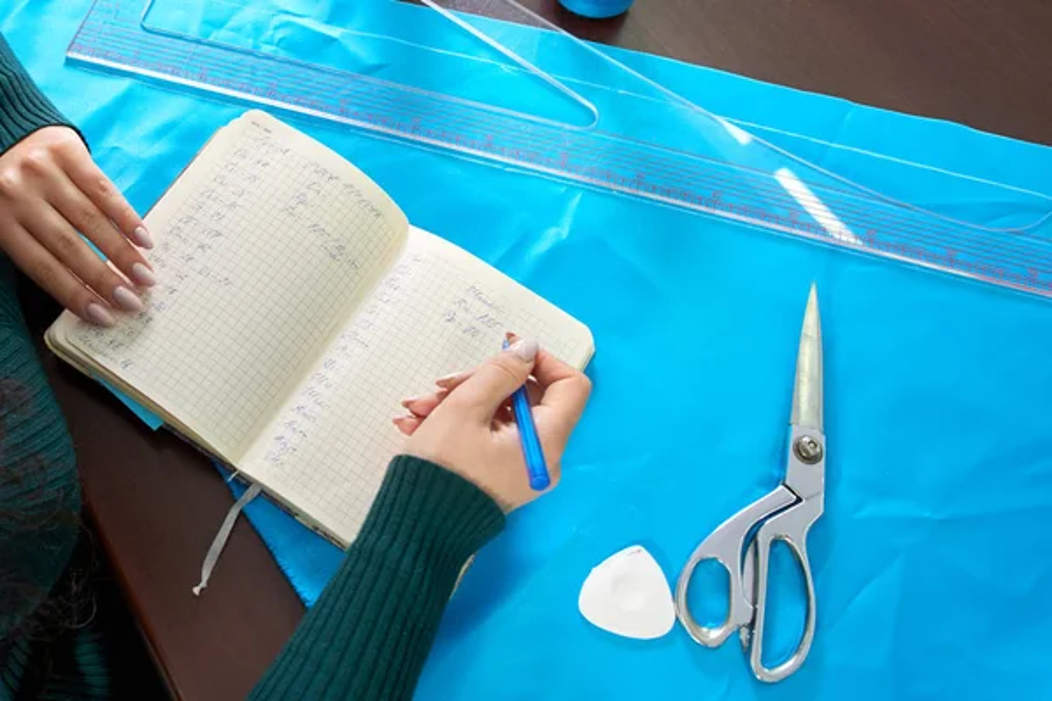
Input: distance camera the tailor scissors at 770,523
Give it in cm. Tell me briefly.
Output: The depth of the tailor scissors at 770,523 is 70.4 cm.
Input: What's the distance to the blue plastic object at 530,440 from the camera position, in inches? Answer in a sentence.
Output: The blue plastic object at 530,440 lies at roughly 25.4 in from the camera.
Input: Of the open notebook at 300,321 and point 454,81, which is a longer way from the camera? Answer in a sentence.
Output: Checking the open notebook at 300,321 against point 454,81, the farther from the camera turns out to be point 454,81.
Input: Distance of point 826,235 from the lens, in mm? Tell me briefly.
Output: Measured from the camera, point 826,235 is 815 mm away.
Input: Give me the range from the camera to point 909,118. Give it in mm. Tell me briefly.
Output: From the lens, point 909,118 is about 855 mm away.
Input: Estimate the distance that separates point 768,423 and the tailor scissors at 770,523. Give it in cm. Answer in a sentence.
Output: As the crow flies, point 768,423 to the tailor scissors at 770,523 is 7.8 cm.
